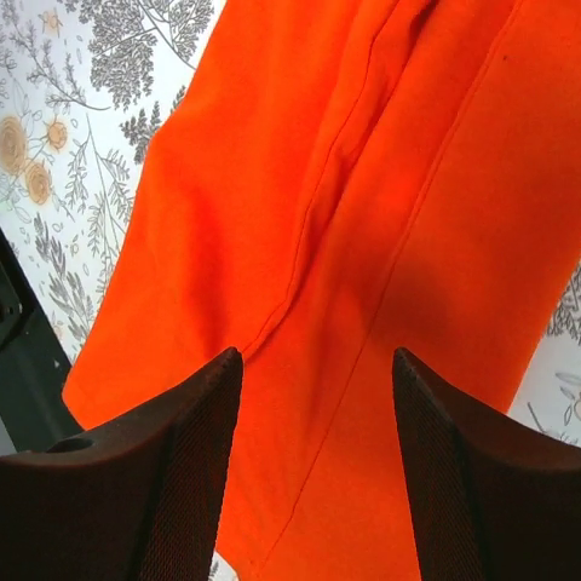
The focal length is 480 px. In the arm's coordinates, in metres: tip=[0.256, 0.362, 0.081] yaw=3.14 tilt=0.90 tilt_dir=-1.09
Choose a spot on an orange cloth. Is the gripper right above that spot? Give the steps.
Orange cloth: pixel (377, 176)
Where the gripper would land: (378, 332)
Offset right in the picture ≈ 0.001 m
Offset up in the picture ≈ 0.060 m
Picture right, in the arm's axes = (cos(yaw), sin(yaw)) = (cos(3.14), sin(3.14)) = (-1.000, 0.002)
Picture up, in the arm's axes = (-sin(yaw), cos(yaw)) = (-0.002, -1.000)
Move = offset right × picture right + offset up × picture up = 0.001 × (-1.000, 0.002) + 0.060 × (-0.002, -1.000) = (-0.001, -0.060) m
Target = tip + move = (0.256, 0.362) + (-0.001, -0.060) = (0.255, 0.302) m
Length of the move = √((-0.001)² + (-0.060)²) = 0.060 m
Lined up (within 0.02 m)? 0.060 ≥ 0.02, so no
